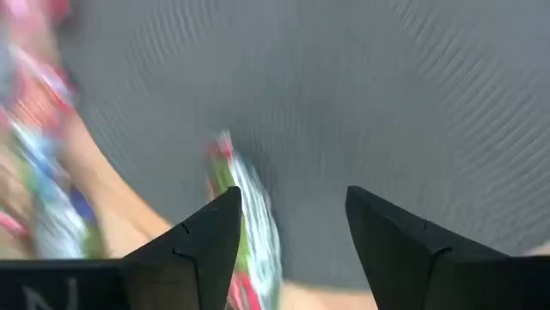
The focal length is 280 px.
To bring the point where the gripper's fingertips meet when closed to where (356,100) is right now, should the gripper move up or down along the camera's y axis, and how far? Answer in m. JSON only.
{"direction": "up", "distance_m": 0.048}

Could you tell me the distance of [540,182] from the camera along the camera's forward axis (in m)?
0.14

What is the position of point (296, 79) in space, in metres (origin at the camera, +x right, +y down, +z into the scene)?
(0.013, -0.042, 0.159)

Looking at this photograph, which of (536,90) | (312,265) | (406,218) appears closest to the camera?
(406,218)

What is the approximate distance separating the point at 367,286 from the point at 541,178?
113 millimetres

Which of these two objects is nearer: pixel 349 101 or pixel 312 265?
pixel 349 101

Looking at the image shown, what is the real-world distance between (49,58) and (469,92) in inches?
10.30

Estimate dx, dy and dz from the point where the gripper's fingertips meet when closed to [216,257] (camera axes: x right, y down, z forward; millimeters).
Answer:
(-26, 9, -35)

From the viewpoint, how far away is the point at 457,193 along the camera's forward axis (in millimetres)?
154

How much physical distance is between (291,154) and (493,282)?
12.9 centimetres

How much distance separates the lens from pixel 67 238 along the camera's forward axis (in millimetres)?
227

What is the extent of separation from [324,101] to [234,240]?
0.10 m

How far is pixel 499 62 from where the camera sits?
136 mm

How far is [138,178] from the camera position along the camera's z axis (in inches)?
7.81

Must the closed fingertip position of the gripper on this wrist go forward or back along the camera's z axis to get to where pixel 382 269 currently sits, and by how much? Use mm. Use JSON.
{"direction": "back", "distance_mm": 30}

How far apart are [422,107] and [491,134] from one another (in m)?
0.04

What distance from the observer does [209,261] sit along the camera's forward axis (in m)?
0.07

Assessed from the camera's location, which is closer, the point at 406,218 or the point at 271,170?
the point at 406,218

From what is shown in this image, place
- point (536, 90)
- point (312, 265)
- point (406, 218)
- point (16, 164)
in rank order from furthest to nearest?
1. point (16, 164)
2. point (312, 265)
3. point (536, 90)
4. point (406, 218)

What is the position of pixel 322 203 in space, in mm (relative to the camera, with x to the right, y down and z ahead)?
(30, 31, 173)

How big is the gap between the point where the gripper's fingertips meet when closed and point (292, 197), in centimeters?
6.8

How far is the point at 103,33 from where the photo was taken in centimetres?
17.7

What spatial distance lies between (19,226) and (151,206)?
0.14 metres

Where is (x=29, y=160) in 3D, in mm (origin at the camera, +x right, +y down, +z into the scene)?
(-190, 5, 217)

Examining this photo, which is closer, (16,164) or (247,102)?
(247,102)

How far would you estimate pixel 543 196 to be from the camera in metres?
0.14

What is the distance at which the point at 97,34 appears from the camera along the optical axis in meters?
0.18
